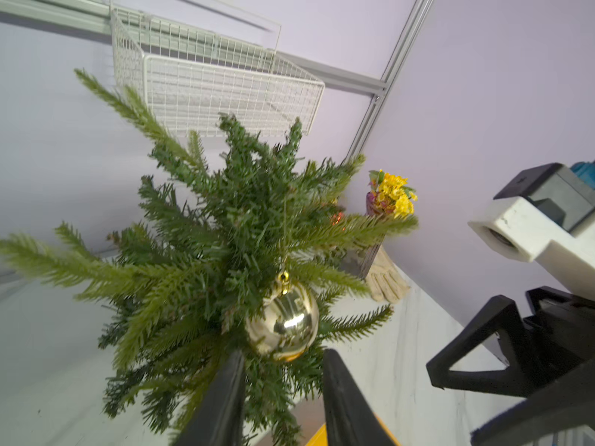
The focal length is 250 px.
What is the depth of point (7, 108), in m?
0.322
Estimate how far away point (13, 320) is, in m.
0.382
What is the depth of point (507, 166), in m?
0.590
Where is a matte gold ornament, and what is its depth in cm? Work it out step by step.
Location: (282, 333)
Opposite edges: (264, 354), (307, 292)
Size in the image = sqrt((307 - 264)^2 + (354 - 292)^2) = 75 px
Physical size ≈ 5.1 cm
Depth = focal length * physical size / size in the image = 250 * 5.1 / 75 = 17.0 cm
